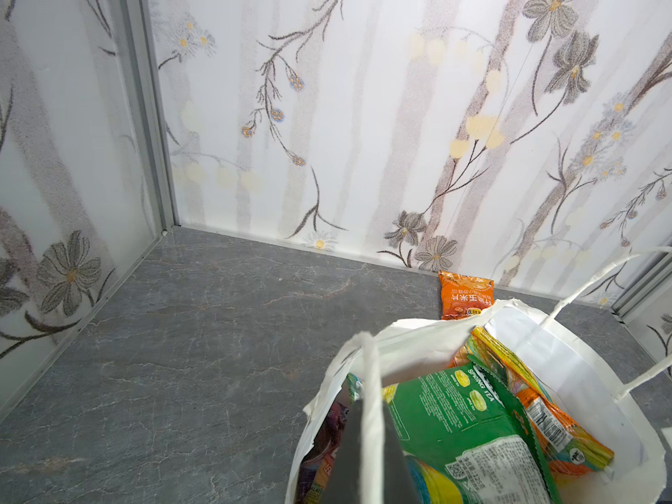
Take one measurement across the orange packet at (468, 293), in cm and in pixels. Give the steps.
Real size ≈ 11.7 cm
Opposite edges: (441, 295), (492, 292)
Size in pixels = √((492 - 441)² + (295 - 292)²) = 51 px
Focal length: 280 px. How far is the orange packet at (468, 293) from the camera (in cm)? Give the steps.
Distance = focal length × real size / size in pixels = 280 × 11.7 / 51 = 64.2 cm
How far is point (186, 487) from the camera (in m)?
0.293
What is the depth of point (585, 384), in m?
0.234
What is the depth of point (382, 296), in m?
0.582
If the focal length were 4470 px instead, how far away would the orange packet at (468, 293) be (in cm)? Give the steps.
Distance = focal length × real size / size in pixels = 4470 × 11.7 / 51 = 1025.5 cm
